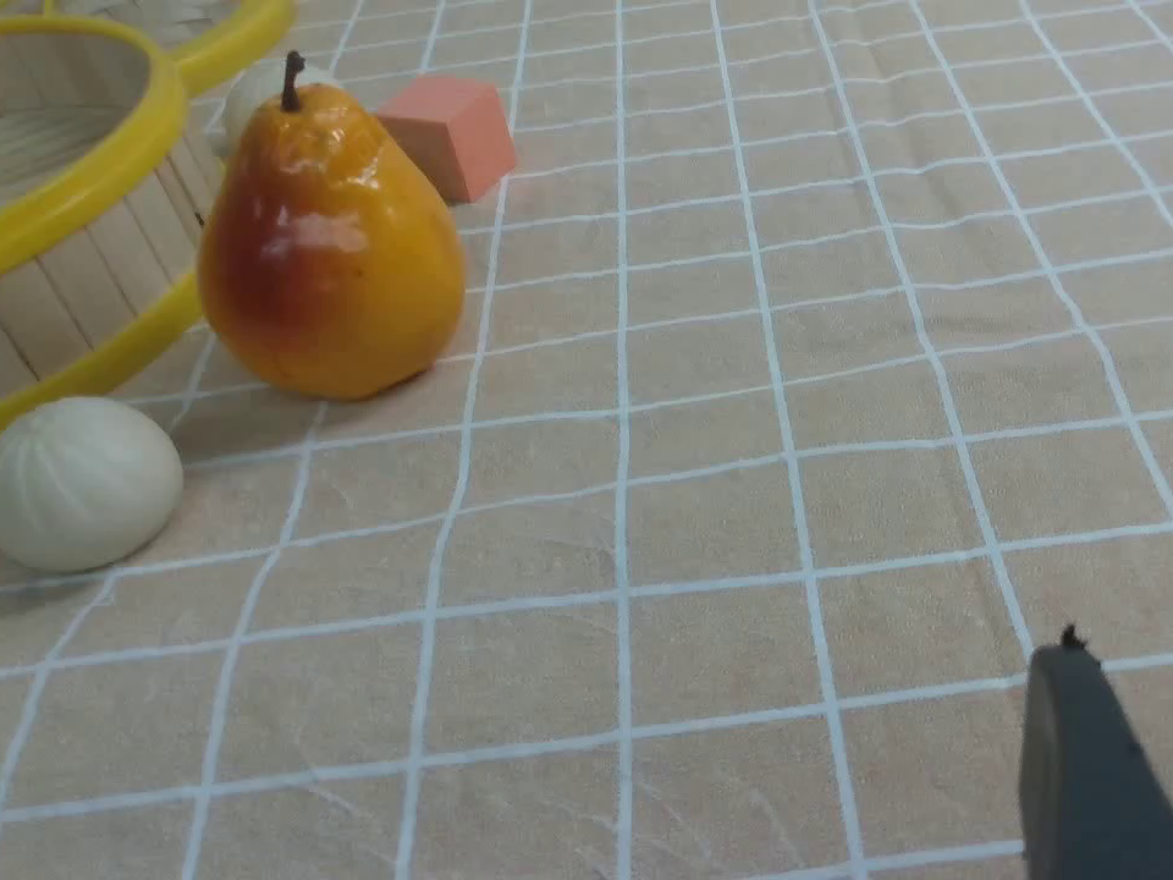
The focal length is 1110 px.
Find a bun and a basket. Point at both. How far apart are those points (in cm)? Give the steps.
Bun: at (77, 483), depth: about 30.7 cm
Basket: at (56, 196), depth: about 34.7 cm
Offset in the image plane: about 9.4 cm
Depth offset = 34.7 - 30.7 = 4.0 cm
Straight-line distance = sqrt(offset in the image plane^2 + depth offset^2) = sqrt(9.4^2 + 4.0^2) = 10.2 cm
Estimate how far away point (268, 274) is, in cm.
31.7
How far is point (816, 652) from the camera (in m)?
0.274
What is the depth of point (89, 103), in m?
0.474
